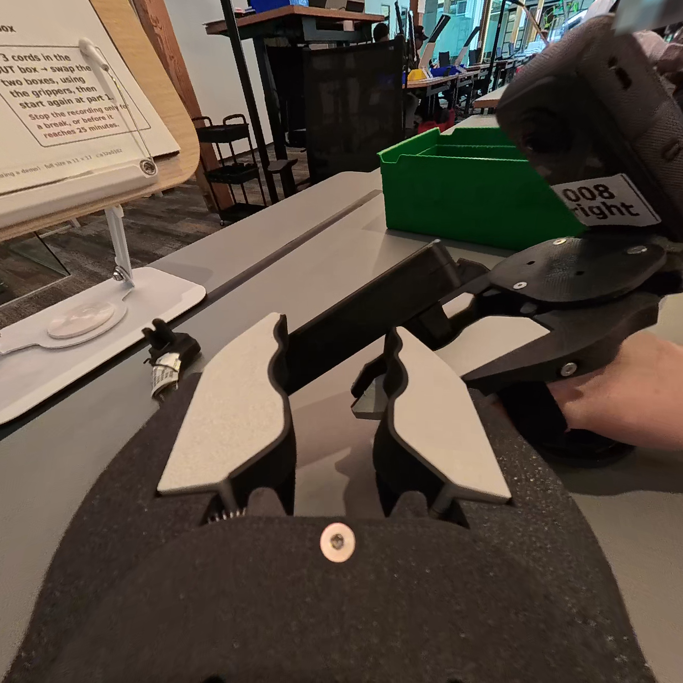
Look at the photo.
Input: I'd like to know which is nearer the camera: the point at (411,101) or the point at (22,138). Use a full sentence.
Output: In the depth comparison of the point at (411,101) and the point at (22,138), the closer one is the point at (22,138).
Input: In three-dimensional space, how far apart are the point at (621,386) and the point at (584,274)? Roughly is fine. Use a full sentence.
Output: distance from the point at (621,386) to the point at (584,274) is roughly 5 cm
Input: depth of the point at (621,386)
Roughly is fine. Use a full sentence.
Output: From the viewpoint of this photo, the point at (621,386) is 13 cm away.
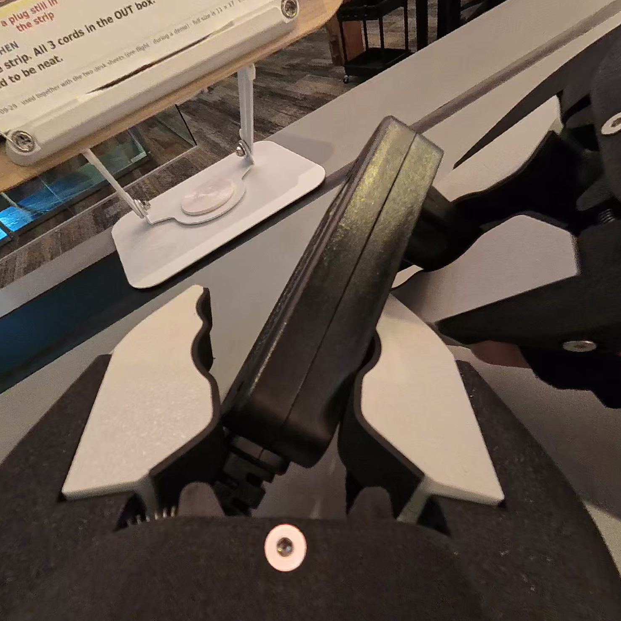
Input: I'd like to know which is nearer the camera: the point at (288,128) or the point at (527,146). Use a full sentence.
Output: In the depth comparison of the point at (288,128) and the point at (527,146), the closer one is the point at (527,146).
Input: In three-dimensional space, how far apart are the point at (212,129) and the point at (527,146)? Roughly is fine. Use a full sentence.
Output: distance from the point at (212,129) to the point at (527,146) is roughly 294 cm
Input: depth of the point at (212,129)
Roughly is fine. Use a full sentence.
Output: From the viewpoint of this photo, the point at (212,129) is 258 cm away.
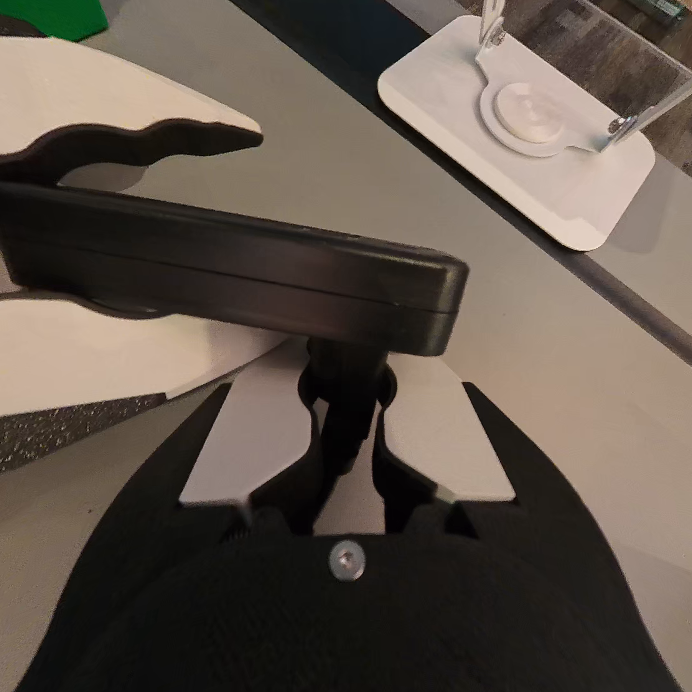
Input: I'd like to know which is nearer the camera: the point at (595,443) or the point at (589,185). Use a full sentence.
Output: In the depth comparison of the point at (595,443) and the point at (589,185), the closer one is the point at (595,443).
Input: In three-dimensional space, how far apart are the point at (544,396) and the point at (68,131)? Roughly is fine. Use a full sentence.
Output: distance from the point at (544,396) to the point at (68,131) is roughly 25 cm
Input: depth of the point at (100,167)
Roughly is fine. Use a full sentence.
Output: From the viewpoint of this photo, the point at (100,167) is 11 cm away.
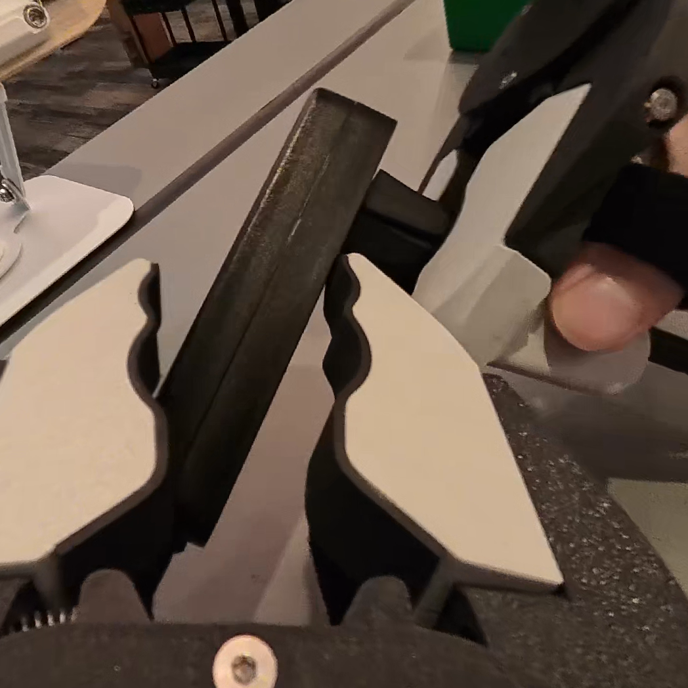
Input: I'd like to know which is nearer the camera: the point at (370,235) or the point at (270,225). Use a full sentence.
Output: In the depth comparison of the point at (370,235) and the point at (270,225), the closer one is the point at (270,225).
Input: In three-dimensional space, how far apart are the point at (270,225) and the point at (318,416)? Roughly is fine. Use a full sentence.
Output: distance from the point at (270,225) to the point at (318,416) is roughly 12 cm
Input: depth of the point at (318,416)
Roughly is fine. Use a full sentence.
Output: From the viewpoint of this photo, the point at (318,416) is 23 cm away.
